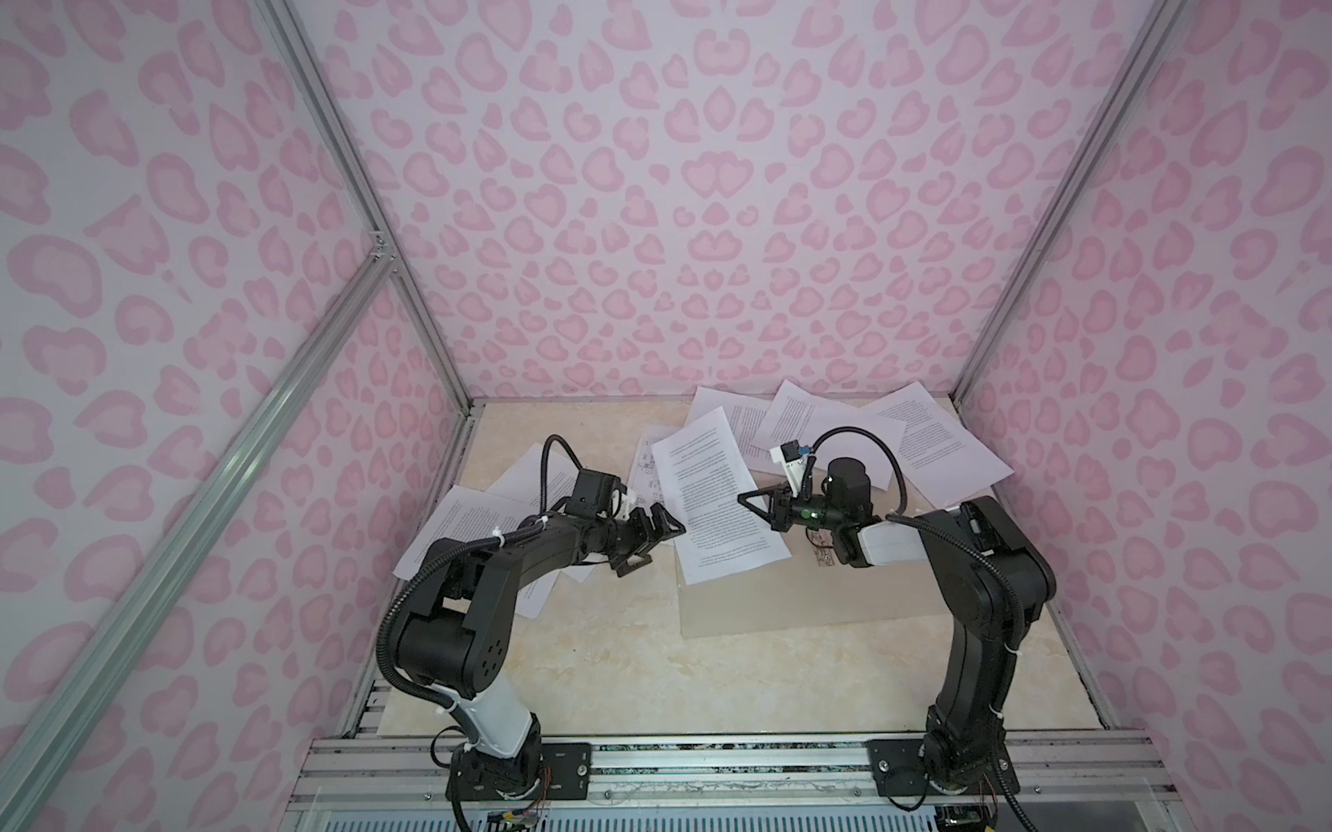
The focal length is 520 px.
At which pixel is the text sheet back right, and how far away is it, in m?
(944, 460), 1.114 m
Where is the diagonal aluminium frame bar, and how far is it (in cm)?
(349, 297), 84.2 cm
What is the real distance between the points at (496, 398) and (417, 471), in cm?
26.5
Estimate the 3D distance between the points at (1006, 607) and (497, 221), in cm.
97.2
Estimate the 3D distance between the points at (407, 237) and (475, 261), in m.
0.121
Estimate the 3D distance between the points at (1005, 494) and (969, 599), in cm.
70.1
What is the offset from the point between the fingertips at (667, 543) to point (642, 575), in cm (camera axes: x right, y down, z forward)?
-4.6, 5.9, 1.2
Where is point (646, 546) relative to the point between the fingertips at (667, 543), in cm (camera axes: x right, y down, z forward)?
-2.9, -1.4, -9.3
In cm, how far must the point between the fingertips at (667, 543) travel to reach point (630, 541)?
11.1
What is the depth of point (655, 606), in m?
0.917
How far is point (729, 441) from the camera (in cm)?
92.2
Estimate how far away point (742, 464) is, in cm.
91.1
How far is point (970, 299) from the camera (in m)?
1.076
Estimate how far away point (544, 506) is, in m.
0.780
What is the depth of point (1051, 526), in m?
0.981
